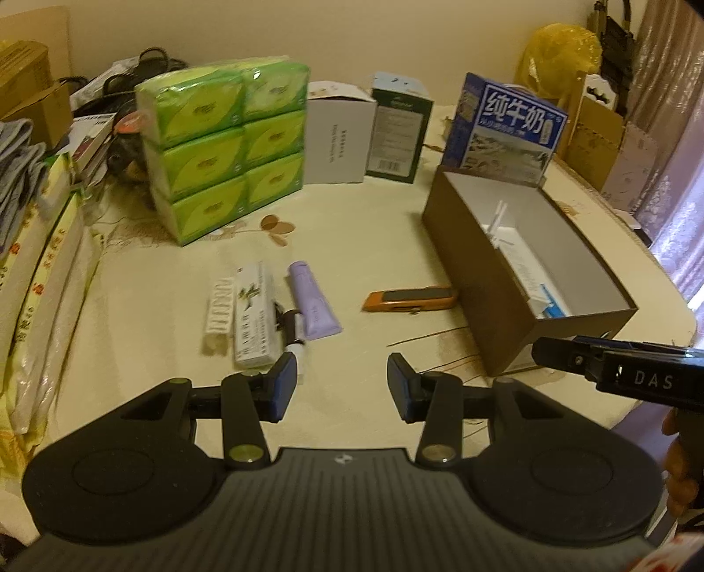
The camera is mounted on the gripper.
> How far away from the viewer does the spot at pixel 67,350 sit, in cm? Reply in plain English.
In this image, the depth of the spot at pixel 67,350 is roughly 31.0 cm.
> is the spot at pixel 194,24 more distant from the lens than the spot at pixel 457,31
(yes/no)
no
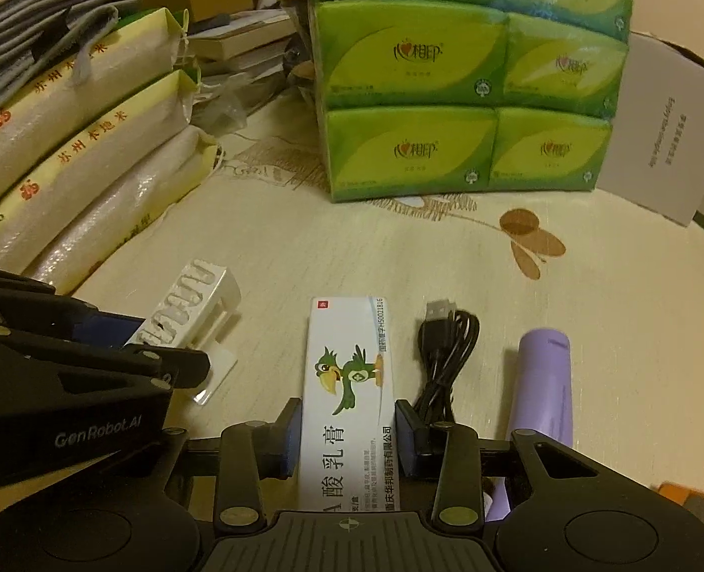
> How far away from the viewer does the spot at pixel 182,375 sit, in cm? Reply in plain English.
In this image, the depth of the spot at pixel 182,375 is roughly 15.1 cm.
> is the spot at pixel 273,377 more distant from the lens than the spot at pixel 485,237
(yes/no)
no
